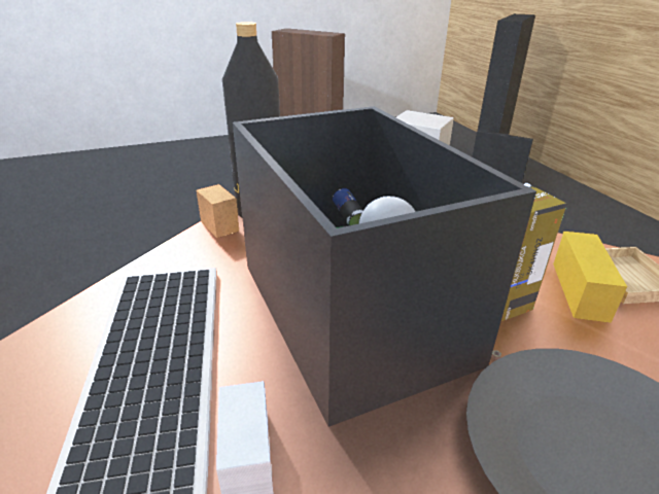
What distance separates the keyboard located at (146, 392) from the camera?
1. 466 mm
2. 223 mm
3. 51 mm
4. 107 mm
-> 1. 466 mm
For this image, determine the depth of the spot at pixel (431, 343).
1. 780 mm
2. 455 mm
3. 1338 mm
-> 2. 455 mm
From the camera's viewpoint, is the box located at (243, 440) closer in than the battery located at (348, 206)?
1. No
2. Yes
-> 2. Yes
